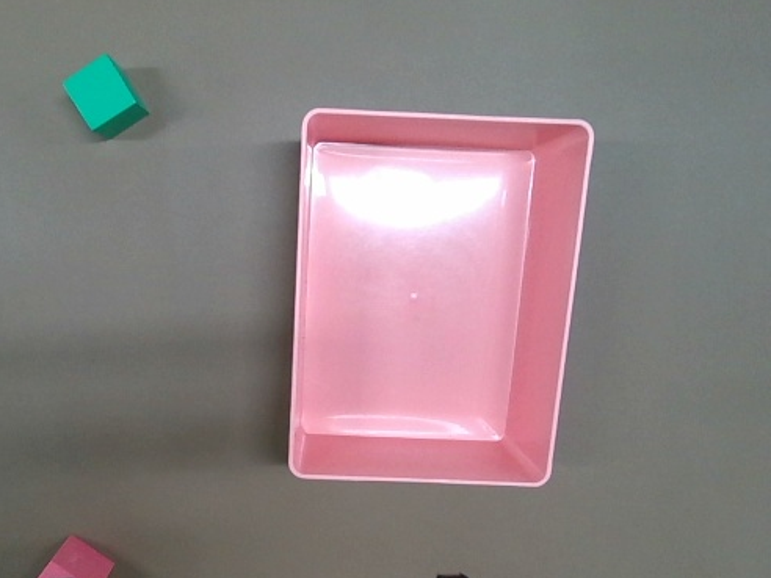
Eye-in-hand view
Quick check: width of the green cube near x=101, y=91? Approx. 2.1 in.
Can you tell me which is farther away, the pink cube near x=77, y=561 or the green cube near x=101, y=91? The pink cube.
Report the point-to-point distance between the green cube near x=101, y=91 and the pink cube near x=77, y=561. Approx. 18.3 in.
